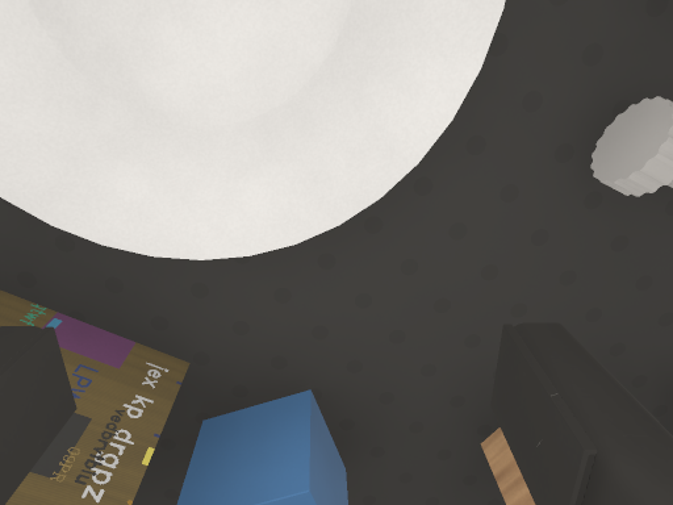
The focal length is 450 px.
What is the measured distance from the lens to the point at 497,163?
13.1 cm

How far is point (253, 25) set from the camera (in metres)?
0.11

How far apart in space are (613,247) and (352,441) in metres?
0.11

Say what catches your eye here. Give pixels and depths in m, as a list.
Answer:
- block (267, 458): 0.138 m

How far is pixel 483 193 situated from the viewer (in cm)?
13.5

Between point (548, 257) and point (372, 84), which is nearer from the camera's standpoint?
point (372, 84)

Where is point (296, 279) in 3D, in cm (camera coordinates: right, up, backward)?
(-1.3, -0.9, -14.3)

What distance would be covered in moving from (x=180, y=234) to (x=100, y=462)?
5.8cm

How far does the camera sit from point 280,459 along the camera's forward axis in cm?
13.6

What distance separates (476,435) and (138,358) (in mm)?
125

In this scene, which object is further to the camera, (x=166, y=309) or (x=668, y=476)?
(x=166, y=309)

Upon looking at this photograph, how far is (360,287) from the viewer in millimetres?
145

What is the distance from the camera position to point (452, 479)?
18.1cm

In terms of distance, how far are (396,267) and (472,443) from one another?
8.2 cm

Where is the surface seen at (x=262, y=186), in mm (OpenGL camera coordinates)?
(-19, 17, -118)

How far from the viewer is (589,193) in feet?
0.45

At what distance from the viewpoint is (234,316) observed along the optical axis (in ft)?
0.48

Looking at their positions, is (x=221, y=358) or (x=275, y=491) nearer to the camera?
(x=275, y=491)
